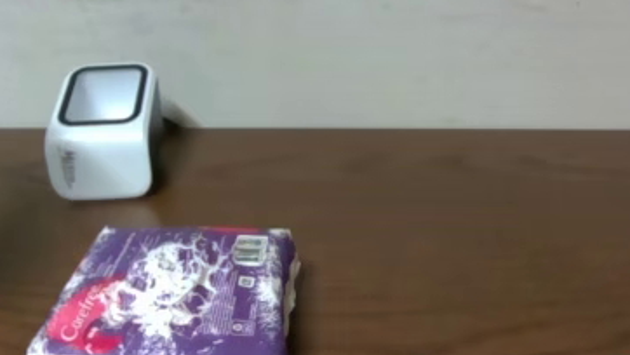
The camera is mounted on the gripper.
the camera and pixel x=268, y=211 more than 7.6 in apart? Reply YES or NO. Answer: YES
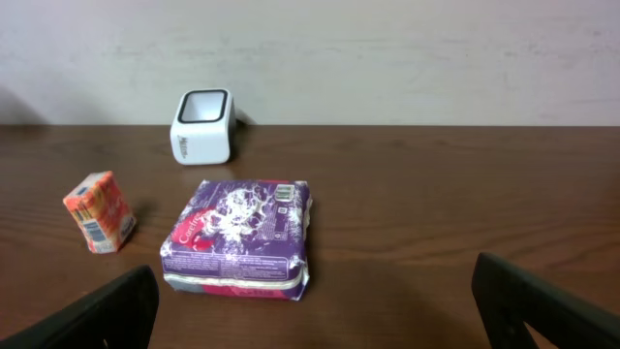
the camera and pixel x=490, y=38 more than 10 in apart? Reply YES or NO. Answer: YES
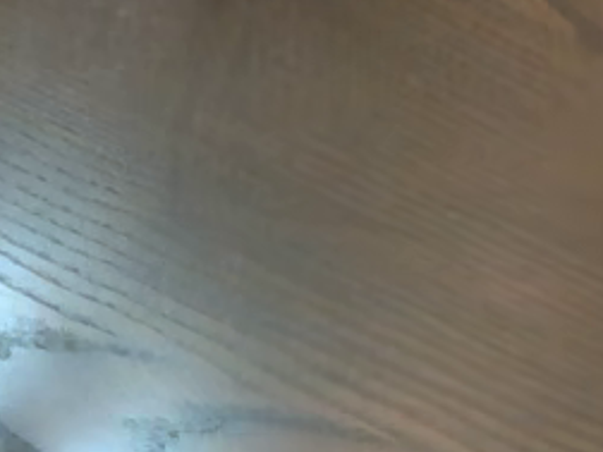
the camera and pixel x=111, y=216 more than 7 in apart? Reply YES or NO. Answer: YES
